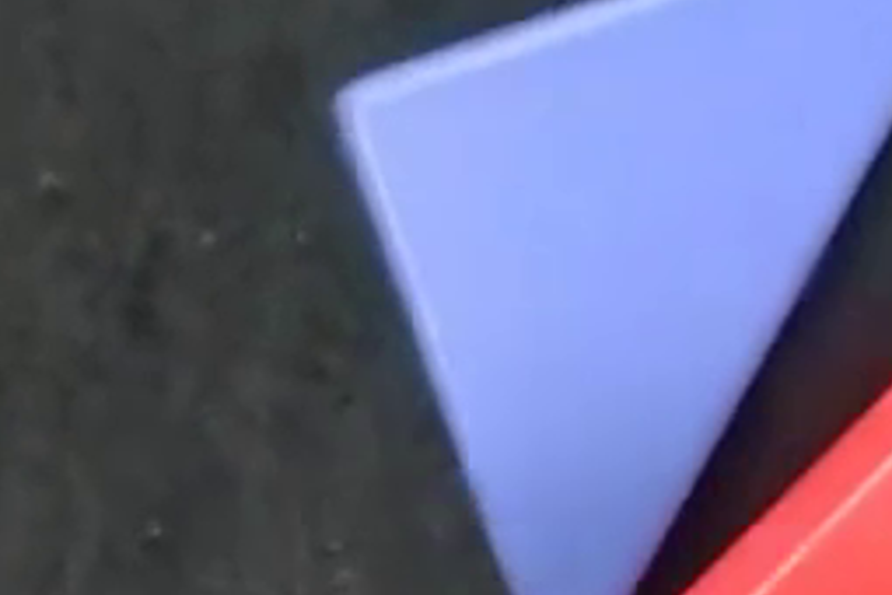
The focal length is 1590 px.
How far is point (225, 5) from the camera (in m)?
0.112
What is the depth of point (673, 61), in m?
0.109
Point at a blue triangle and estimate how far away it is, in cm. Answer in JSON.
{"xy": [610, 187], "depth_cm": 11.1}
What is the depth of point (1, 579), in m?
0.125
